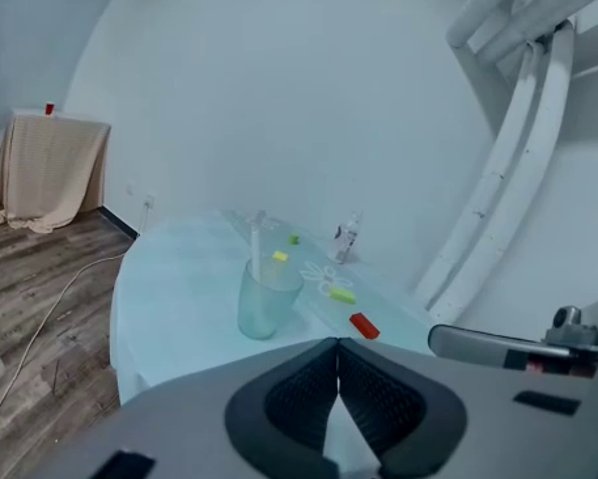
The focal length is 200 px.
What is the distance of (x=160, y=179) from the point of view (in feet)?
3.802

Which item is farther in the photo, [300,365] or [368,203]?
[368,203]

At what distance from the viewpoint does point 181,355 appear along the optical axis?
193 mm

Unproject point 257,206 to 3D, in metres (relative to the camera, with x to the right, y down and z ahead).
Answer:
(-0.223, -0.176, 1.045)

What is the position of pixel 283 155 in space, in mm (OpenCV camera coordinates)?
(-85, -421, 953)

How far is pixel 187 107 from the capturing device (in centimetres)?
100.5

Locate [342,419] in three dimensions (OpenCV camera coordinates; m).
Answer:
(0.043, 0.213, 0.179)

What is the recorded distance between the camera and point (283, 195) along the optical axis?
100.1 cm

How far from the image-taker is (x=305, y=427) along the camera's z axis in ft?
0.220

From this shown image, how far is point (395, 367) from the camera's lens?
0.203ft

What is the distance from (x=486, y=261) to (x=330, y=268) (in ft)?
1.541

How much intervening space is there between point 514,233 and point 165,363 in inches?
31.22

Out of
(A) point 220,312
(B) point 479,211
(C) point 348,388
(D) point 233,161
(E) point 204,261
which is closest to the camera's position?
(C) point 348,388

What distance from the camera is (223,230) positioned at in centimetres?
52.8

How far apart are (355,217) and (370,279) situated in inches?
8.33

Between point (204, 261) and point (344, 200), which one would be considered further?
point (344, 200)

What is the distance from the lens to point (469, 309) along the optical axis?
0.591 meters

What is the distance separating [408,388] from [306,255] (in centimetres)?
54.6

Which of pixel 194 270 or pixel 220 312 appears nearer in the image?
pixel 220 312

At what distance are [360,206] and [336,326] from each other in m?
0.709

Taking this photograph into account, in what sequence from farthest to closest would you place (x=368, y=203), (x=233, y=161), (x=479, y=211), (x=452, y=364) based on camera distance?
(x=233, y=161), (x=368, y=203), (x=479, y=211), (x=452, y=364)

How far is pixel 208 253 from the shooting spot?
405mm

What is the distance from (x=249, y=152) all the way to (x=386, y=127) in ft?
2.290
